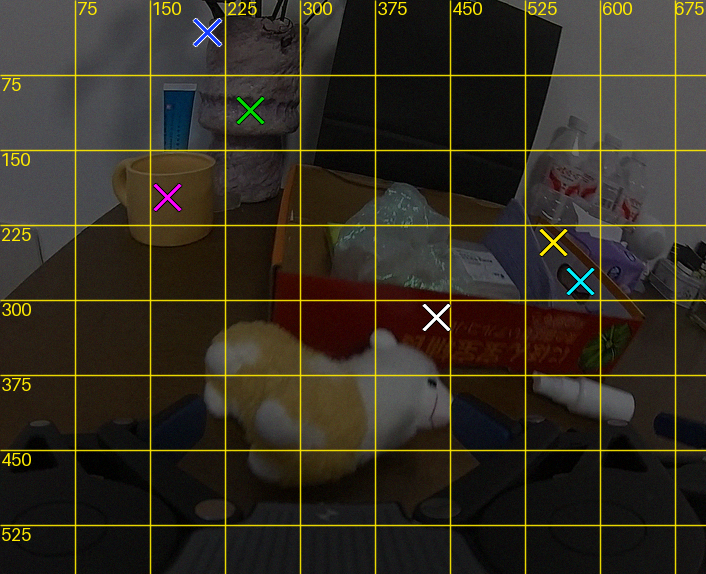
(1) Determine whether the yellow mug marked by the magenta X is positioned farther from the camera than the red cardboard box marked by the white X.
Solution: Yes
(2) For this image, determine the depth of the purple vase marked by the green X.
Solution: 403 mm
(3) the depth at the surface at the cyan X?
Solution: 380 mm
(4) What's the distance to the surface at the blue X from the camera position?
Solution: 448 mm
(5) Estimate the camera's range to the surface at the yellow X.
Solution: 436 mm
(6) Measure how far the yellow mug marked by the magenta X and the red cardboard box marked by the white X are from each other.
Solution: 262 mm
